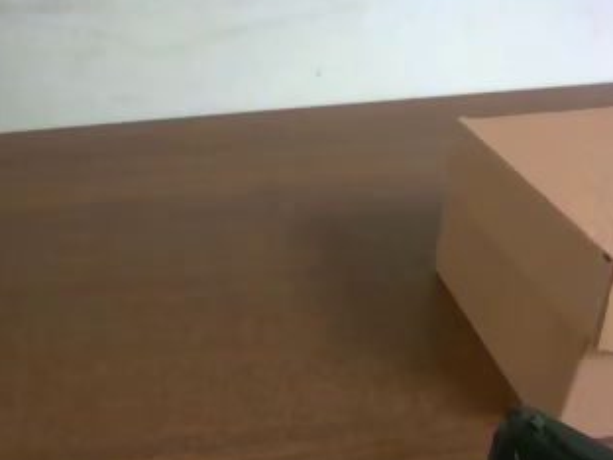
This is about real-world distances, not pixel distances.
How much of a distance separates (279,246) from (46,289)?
156 millimetres

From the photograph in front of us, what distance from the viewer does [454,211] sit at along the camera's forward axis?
38.3 cm

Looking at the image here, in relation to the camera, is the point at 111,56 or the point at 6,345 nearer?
the point at 6,345

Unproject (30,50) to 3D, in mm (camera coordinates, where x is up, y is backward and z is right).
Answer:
(167, -550, -254)

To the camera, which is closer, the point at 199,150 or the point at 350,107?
the point at 199,150

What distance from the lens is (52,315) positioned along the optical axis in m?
0.367

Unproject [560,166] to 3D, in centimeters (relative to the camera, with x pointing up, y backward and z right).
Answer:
(2.9, -31.5, 11.3)

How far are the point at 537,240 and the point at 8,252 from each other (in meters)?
0.329

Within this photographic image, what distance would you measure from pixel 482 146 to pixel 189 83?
34.2cm

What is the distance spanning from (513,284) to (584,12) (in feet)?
1.387

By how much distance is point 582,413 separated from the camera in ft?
1.001

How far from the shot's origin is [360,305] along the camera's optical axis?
38.7 centimetres

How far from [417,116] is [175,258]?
0.975ft

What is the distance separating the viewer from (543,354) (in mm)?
310

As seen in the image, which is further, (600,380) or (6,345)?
(6,345)

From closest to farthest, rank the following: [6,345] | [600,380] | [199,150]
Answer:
[600,380] → [6,345] → [199,150]

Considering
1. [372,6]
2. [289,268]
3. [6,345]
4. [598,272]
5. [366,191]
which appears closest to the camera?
[598,272]

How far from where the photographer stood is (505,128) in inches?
13.76

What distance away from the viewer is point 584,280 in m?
0.272

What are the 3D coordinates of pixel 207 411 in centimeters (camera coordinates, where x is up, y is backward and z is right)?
(-9.0, -31.5, -5.0)

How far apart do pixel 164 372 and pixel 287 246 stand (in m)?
0.135

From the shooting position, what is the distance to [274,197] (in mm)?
490

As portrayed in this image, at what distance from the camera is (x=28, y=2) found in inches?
20.85
